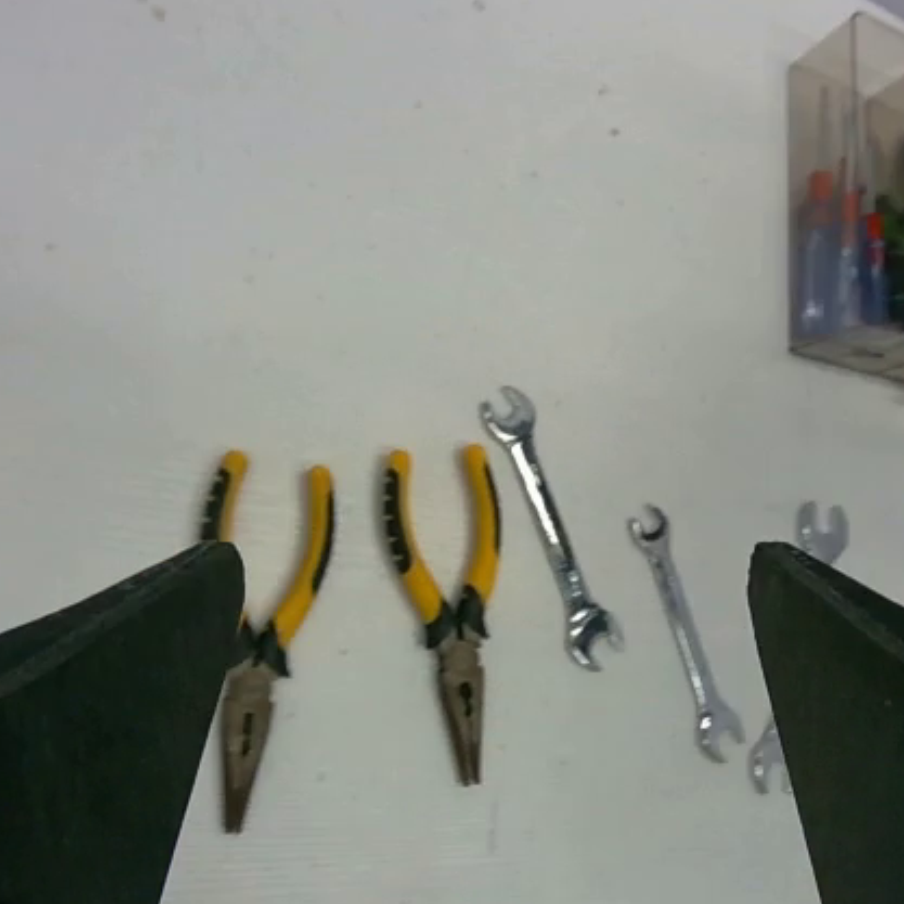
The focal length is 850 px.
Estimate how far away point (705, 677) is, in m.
0.471
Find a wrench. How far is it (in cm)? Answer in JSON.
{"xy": [512, 428], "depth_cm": 44.4}
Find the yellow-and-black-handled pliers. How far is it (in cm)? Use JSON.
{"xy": [456, 629], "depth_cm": 40.6}
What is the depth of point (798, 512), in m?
0.524
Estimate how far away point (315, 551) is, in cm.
37.9
